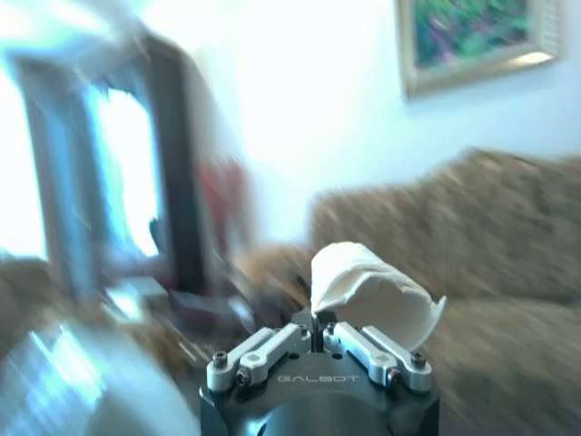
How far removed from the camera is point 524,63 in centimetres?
167.1

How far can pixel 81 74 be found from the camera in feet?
8.570

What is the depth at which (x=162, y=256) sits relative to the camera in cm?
237.6

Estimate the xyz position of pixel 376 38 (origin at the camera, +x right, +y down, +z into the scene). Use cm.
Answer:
(55.6, -93.2, 198.1)

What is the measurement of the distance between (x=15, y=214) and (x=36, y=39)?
126.4 centimetres

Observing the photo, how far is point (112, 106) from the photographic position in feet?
8.268

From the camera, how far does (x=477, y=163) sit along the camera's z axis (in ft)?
5.401

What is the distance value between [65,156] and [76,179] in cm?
22.2

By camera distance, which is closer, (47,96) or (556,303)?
(556,303)

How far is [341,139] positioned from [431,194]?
711 millimetres

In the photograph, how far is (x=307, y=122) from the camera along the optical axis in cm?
223.3

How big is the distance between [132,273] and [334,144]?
1.928m

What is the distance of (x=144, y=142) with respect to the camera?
235.0 centimetres

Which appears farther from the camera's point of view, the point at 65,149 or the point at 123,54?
the point at 65,149

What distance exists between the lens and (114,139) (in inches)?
100.55

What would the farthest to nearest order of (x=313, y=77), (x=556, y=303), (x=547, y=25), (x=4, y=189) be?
(x=4, y=189), (x=313, y=77), (x=547, y=25), (x=556, y=303)

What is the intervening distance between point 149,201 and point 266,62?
1.285 metres

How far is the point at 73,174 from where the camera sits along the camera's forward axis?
9.345ft

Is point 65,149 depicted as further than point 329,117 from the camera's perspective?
Yes

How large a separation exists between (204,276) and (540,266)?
7.899ft

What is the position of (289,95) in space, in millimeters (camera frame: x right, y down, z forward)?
(-35, -736, 2275)

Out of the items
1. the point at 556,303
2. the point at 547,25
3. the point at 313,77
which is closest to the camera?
the point at 556,303

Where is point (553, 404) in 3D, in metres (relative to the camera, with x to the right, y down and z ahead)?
(0.821, 0.431, 0.927)
